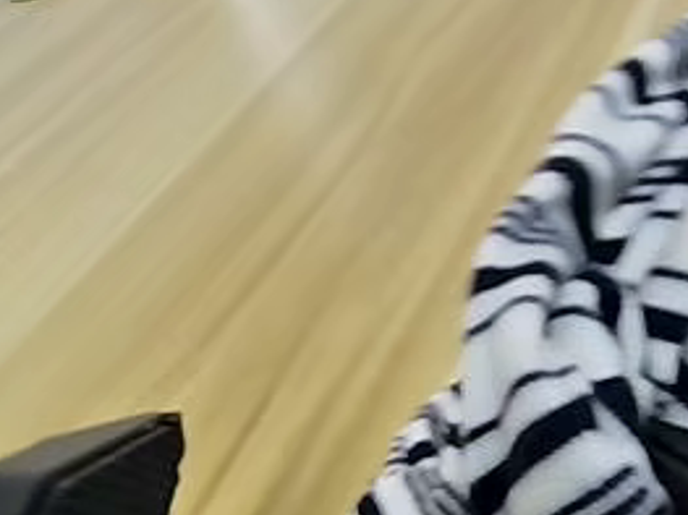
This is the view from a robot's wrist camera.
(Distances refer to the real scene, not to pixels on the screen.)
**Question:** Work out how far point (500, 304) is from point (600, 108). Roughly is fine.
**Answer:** It's about 5 cm.

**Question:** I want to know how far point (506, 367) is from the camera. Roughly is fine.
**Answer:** It's roughly 8 cm from the lens.

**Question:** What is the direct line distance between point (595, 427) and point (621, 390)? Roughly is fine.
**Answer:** Roughly 1 cm.

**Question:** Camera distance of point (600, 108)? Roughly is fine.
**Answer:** Looks like 12 cm.

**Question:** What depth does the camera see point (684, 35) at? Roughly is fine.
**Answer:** Looks like 13 cm.

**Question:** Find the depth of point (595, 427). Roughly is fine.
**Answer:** About 7 cm.

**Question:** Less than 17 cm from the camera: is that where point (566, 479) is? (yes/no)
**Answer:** yes

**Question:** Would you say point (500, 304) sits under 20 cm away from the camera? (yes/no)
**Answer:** yes

